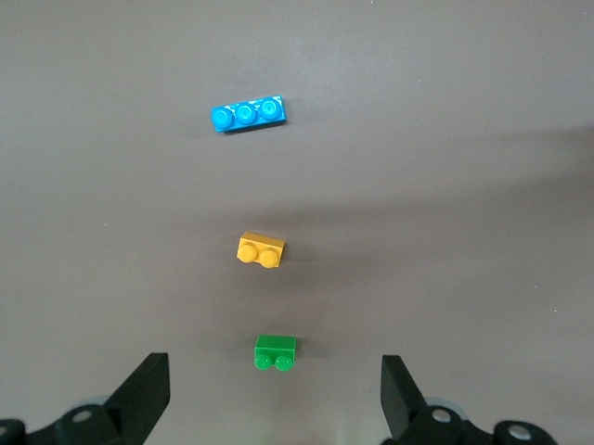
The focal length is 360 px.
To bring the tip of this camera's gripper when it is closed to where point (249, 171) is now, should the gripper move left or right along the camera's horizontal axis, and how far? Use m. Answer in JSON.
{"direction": "left", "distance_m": 0.064}

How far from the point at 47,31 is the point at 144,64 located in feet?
0.445

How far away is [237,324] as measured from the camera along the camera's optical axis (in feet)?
1.925

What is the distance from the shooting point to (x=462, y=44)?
473 mm

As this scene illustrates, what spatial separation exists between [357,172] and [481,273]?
24.8cm

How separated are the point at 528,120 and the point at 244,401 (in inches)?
24.68

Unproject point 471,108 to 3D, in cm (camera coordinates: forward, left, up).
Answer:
(49.3, -23.6, 16.4)

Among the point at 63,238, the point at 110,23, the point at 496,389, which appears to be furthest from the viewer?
the point at 496,389

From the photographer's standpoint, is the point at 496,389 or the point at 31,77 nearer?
the point at 31,77

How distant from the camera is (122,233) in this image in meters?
0.555

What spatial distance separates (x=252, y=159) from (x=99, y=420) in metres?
0.441

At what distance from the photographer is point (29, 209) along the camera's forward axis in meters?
0.550

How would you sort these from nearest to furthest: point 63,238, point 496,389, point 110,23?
point 110,23
point 63,238
point 496,389

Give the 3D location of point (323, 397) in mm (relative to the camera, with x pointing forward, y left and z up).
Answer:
(616, -41, -294)

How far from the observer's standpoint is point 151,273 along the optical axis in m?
0.570

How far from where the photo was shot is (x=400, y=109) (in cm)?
49.6

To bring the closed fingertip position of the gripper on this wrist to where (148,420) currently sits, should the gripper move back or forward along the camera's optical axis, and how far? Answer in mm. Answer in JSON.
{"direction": "back", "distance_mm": 35}

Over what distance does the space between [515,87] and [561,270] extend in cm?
28.4

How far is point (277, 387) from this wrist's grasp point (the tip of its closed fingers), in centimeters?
50.0

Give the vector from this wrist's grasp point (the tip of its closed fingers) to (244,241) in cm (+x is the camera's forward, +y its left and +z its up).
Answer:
(35.1, 6.9, 4.1)

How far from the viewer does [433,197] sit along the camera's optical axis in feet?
1.723

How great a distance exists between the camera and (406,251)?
21.52 inches

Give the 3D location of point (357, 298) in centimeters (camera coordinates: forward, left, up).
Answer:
(56.8, -9.1, -11.3)

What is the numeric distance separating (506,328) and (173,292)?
1.764ft

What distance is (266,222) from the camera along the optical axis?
54.3cm

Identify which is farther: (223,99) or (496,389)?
(496,389)

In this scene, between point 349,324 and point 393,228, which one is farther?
point 349,324
